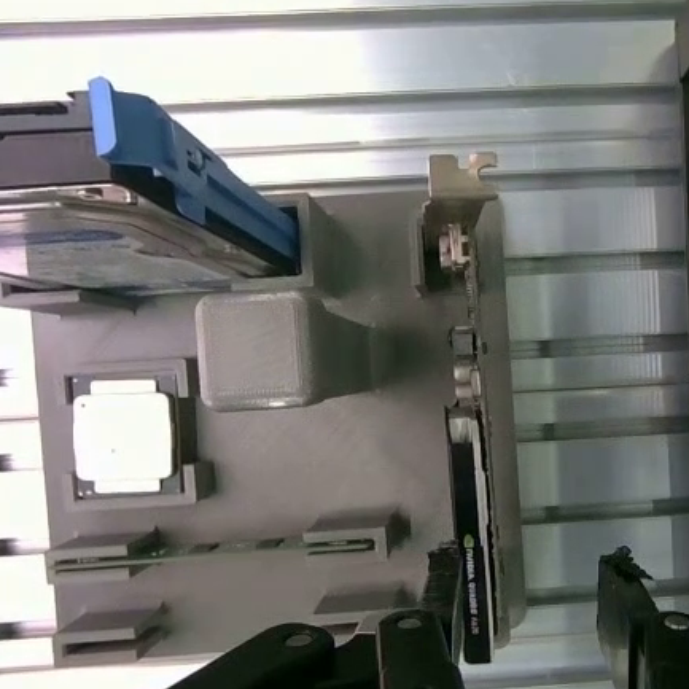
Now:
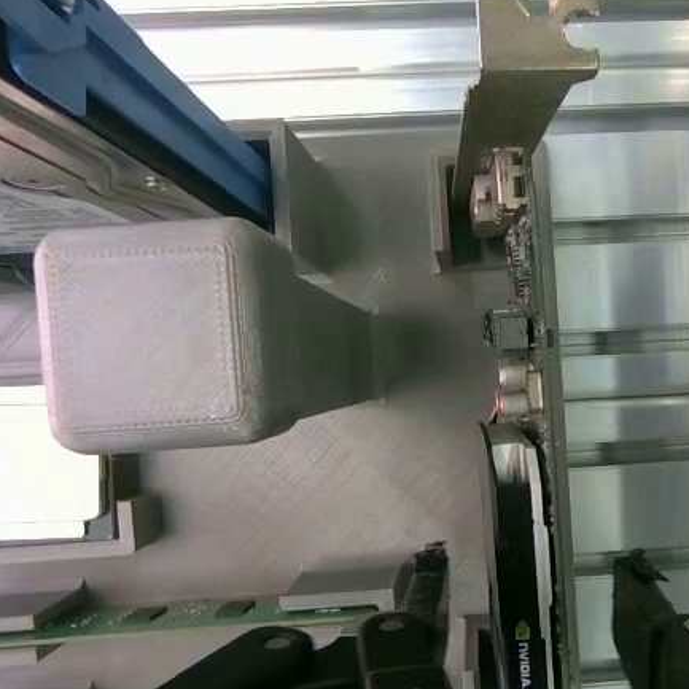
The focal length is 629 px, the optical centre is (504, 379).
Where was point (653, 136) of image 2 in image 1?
[582, 192]
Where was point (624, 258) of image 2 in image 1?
[560, 285]
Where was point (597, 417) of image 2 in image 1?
[540, 405]
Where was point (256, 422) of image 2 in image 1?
[309, 395]
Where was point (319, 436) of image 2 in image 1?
[331, 417]
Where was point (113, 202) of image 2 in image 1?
[200, 259]
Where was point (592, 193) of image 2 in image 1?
[536, 235]
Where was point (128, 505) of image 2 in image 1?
[191, 467]
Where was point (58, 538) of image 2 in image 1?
[141, 491]
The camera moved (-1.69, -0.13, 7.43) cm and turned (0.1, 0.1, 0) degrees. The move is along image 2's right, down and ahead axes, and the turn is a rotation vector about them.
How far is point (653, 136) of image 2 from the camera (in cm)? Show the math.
In image 1: (582, 192)
Lens distortion: small
Without the rotation = (582, 192) rotated by (-0.1, -0.1, 0) degrees = (581, 193)
Disparity in x = 581 − 653 = -72 px
Pixels from centre = 581 − 504 = 77 px
Depth = (focal length × move right − pixels from centre × move ahead) ÷ disparity = (629 × (-1.69) − 77 × 7.43) ÷ (-72) = (-1063.01 − 572.11) ÷ (-72) = -1635.12 ÷ (-72) = 22.7 cm
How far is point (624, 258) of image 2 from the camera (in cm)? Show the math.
In image 1: (560, 285)
Lens distortion: small
Without the rotation = (560, 285) rotated by (-0.1, -0.1, 0) degrees = (559, 286)
Disparity in x = 559 − 624 = -65 px
Pixels from centre = 559 − 504 = 55 px
Depth = (focal length × move right − pixels from centre × move ahead) ÷ disparity = (629 × (-1.69) − 55 × 7.43) ÷ (-65) = (-1063.01 − 408.65) ÷ (-65) = -1471.66 ÷ (-65) = 22.6 cm
